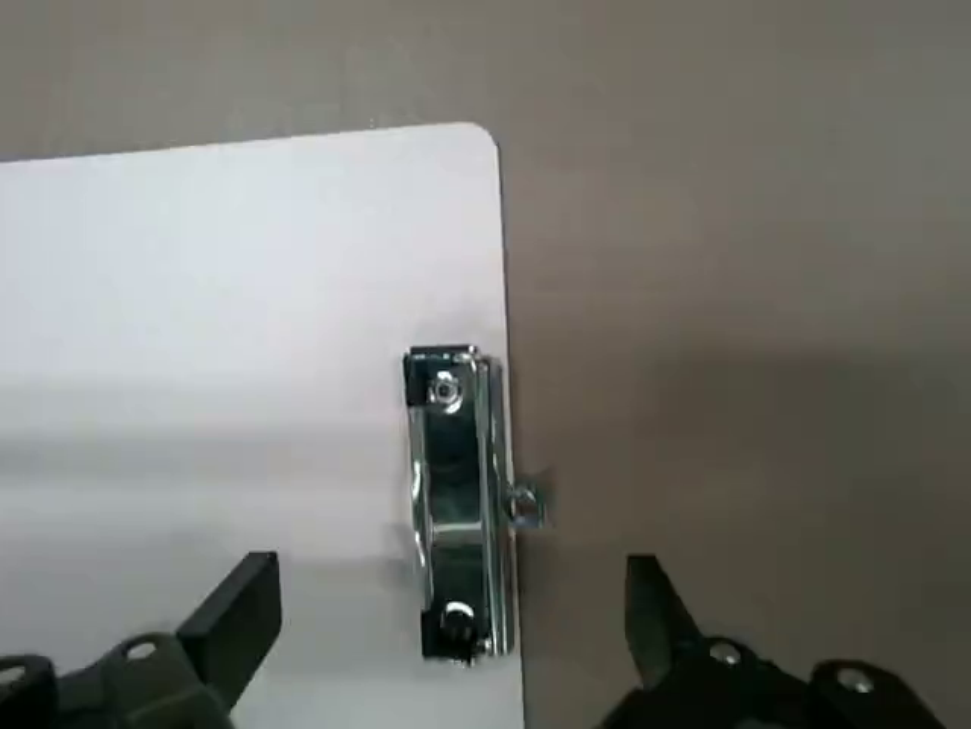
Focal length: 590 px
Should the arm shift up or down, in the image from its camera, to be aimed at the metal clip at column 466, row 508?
Up.
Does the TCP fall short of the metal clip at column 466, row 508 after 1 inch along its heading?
No.
